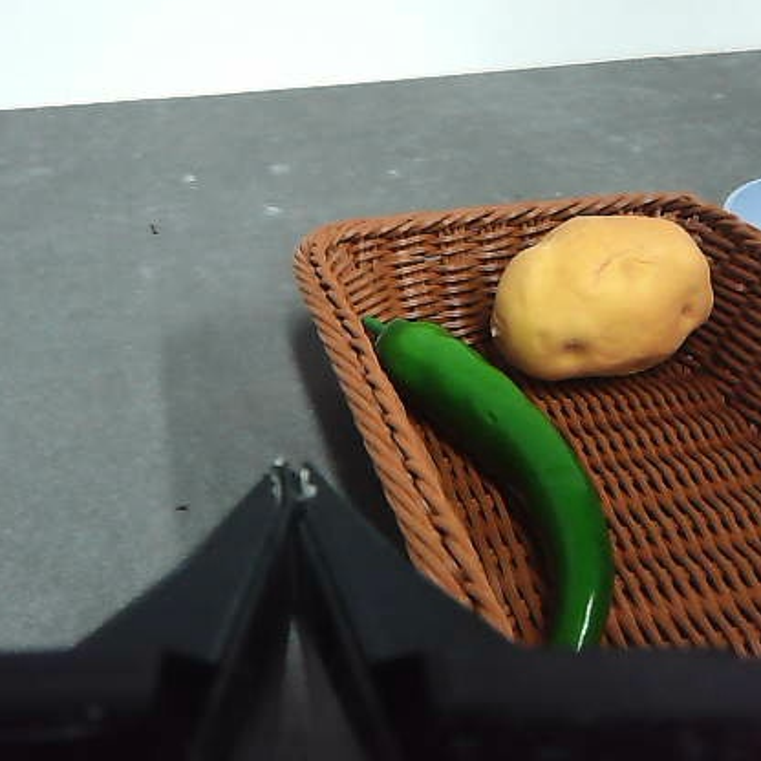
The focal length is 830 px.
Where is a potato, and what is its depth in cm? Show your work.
Pixel: (610, 293)
Edge pixels: (494, 304), (711, 286)
Size in the image = √((711 − 494)² + (304 − 286)²) = 218 px
Actual size ≈ 8.4 cm
Depth = focal length × actual size / size in the image = 830 × 8.4 / 218 = 32.0 cm
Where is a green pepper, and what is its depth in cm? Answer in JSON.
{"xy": [447, 381], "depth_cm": 30.0}
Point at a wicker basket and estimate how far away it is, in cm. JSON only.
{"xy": [723, 454], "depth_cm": 30.4}
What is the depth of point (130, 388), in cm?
36.7
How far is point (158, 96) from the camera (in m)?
0.739
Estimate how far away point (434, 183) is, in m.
0.561
